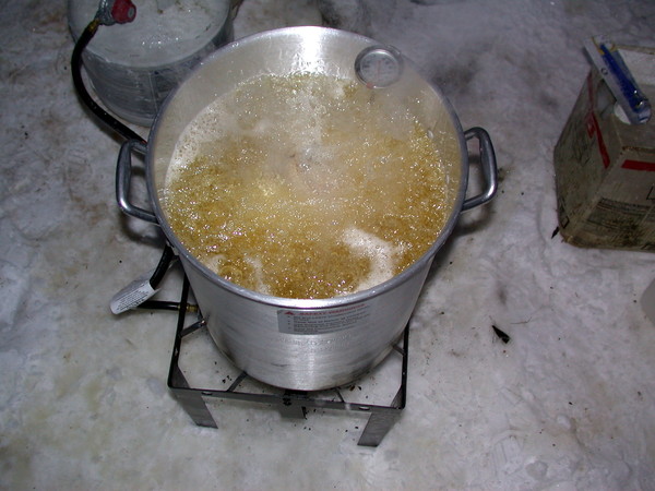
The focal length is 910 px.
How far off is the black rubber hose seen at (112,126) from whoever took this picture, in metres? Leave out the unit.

1.585

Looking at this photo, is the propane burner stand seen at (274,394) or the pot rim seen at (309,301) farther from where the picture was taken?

propane burner stand

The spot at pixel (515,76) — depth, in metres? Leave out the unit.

1.964

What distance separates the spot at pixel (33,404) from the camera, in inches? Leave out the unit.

61.8

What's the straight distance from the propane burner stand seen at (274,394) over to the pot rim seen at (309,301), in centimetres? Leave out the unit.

43.1

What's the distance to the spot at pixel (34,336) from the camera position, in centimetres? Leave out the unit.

162.7

